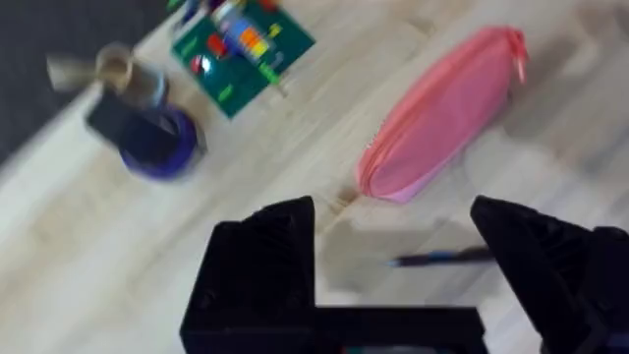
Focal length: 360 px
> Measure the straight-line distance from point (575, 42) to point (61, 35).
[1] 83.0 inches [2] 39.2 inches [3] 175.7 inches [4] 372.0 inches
[1] 83.0 inches
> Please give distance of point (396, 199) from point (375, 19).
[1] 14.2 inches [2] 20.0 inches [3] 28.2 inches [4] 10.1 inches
[4] 10.1 inches
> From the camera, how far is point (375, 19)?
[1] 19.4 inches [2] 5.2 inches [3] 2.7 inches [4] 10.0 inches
[1] 19.4 inches
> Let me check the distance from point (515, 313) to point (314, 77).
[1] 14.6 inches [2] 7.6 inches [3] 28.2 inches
[1] 14.6 inches
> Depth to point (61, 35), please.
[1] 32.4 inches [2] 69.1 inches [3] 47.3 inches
[2] 69.1 inches
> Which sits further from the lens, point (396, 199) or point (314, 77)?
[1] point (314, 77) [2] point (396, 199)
[1] point (314, 77)
